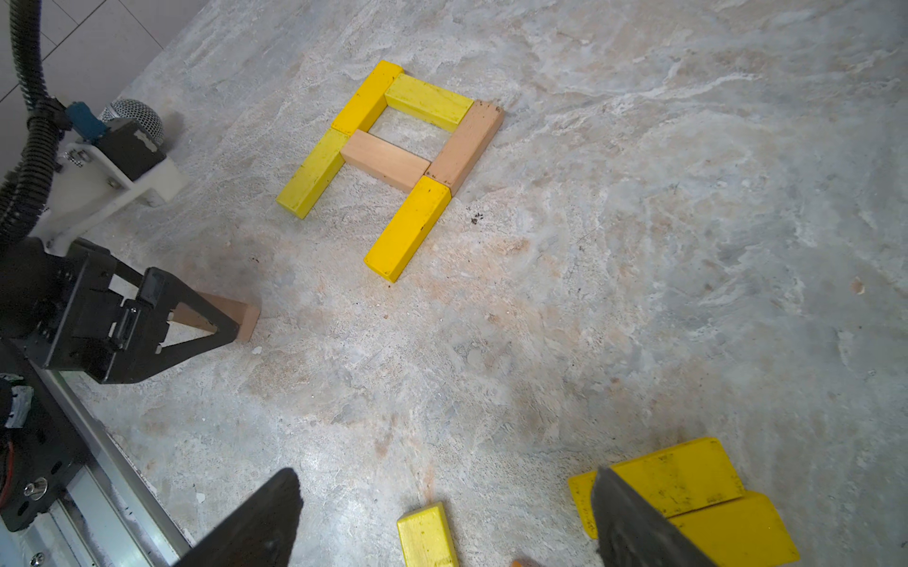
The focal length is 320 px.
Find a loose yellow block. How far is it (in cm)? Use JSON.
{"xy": [426, 535], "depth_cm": 20.3}
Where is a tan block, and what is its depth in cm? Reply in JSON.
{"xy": [245, 317], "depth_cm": 28.8}
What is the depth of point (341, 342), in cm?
26.6
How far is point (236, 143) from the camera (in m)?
0.37
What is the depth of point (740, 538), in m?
0.17
